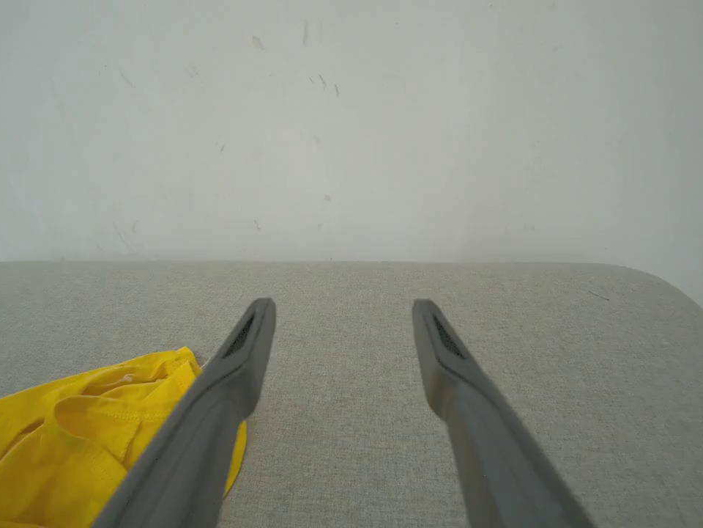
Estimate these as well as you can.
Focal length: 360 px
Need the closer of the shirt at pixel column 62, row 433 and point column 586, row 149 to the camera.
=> The shirt at pixel column 62, row 433
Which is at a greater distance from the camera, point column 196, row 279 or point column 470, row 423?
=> Point column 196, row 279
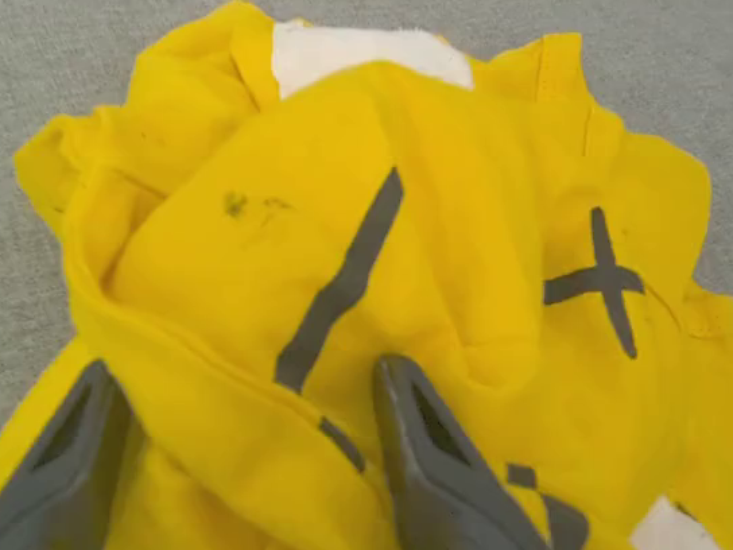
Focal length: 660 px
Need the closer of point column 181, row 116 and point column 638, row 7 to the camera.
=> Point column 181, row 116
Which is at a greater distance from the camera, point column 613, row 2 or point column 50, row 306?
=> Point column 613, row 2
